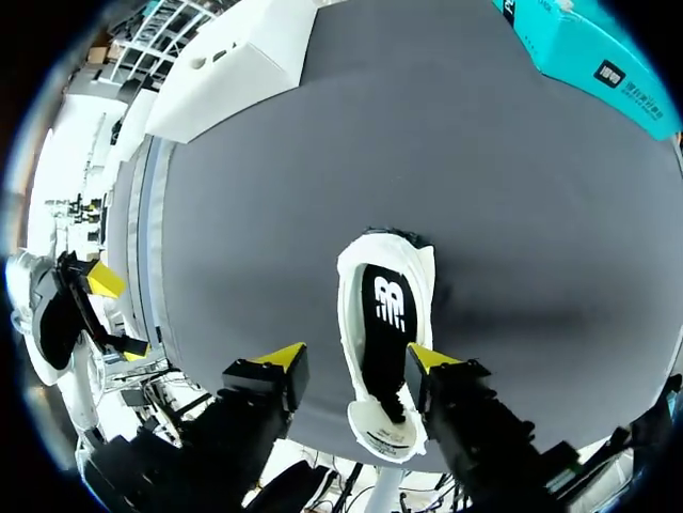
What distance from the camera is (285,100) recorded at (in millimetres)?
290

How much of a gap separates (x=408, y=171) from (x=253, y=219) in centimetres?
24.0

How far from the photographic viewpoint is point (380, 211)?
0.850 feet

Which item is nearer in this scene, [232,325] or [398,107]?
[398,107]

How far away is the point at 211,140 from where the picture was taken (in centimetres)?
35.6

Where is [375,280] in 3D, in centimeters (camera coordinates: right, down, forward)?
(1.7, 1.7, 21.9)

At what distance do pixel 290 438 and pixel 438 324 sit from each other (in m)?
0.395

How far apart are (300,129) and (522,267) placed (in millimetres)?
352

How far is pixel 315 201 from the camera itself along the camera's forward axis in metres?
0.285

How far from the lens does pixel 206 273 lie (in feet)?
1.240

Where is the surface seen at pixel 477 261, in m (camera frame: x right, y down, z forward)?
(0.136, -0.002, 0.228)

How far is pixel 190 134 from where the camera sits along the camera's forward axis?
35.3 centimetres

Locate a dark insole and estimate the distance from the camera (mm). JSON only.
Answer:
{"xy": [386, 305], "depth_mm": 216}

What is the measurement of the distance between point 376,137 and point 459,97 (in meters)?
0.129

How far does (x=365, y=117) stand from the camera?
25.3 cm

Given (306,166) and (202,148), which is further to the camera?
(202,148)

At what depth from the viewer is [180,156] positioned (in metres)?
0.406

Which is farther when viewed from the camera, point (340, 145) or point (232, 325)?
point (232, 325)
